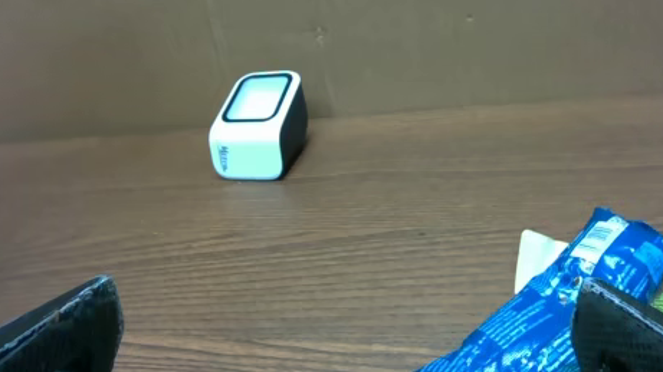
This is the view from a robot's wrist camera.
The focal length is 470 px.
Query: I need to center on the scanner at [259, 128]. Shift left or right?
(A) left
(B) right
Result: A
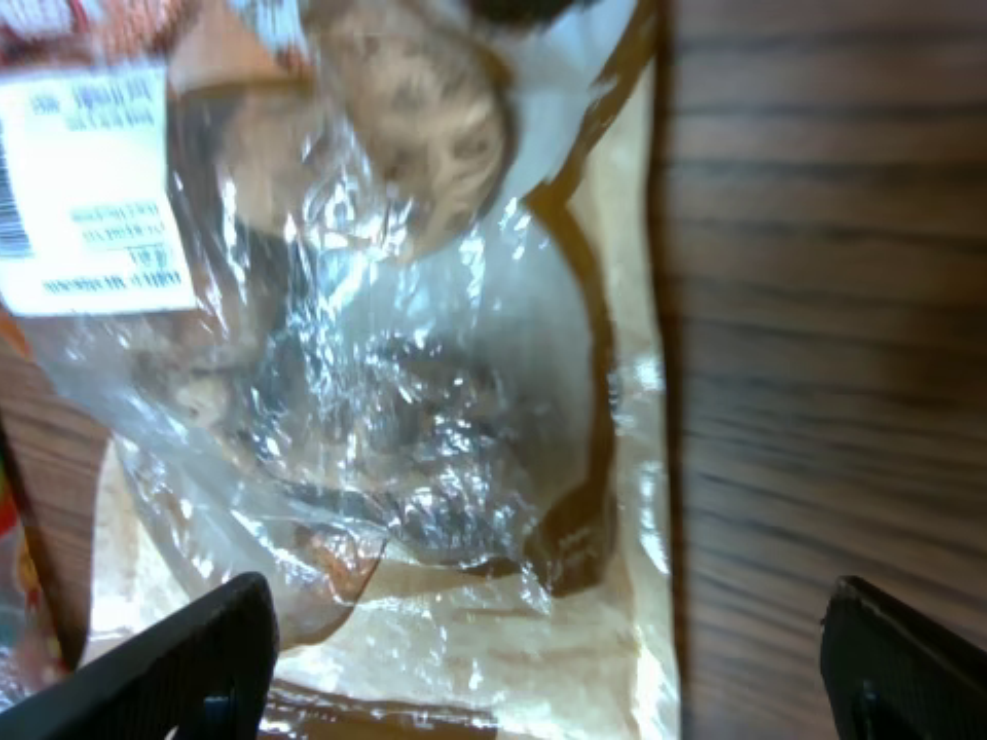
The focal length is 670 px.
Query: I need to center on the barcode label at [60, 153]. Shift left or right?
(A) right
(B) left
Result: B
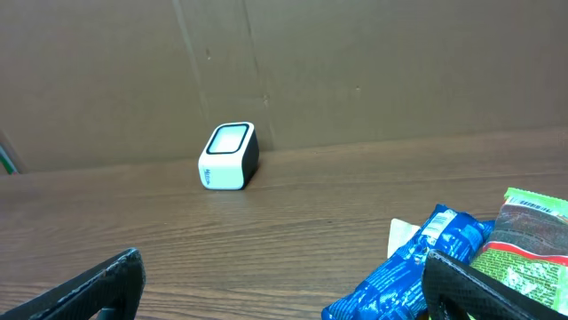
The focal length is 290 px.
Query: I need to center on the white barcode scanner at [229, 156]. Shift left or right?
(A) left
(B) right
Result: A
